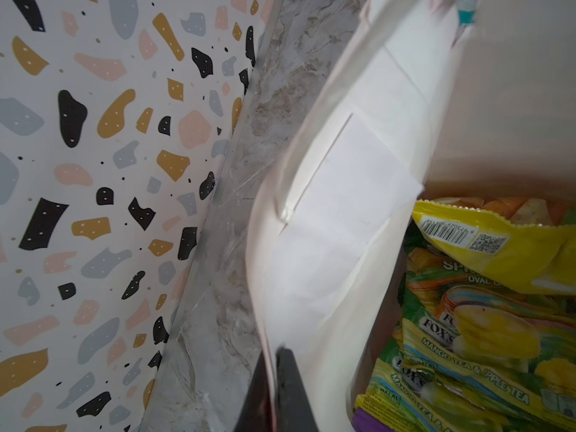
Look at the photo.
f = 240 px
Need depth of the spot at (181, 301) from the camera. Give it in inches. 15.7 inches or so.
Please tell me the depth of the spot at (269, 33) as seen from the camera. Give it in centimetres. Roughly 43.3 centimetres from the viewpoint.
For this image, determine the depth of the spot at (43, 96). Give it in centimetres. I'd estimate 22.3 centimetres.
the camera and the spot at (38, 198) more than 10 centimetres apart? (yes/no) yes
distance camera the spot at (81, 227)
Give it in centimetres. I'd say 27.0 centimetres.
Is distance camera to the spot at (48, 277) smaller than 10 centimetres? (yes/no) no
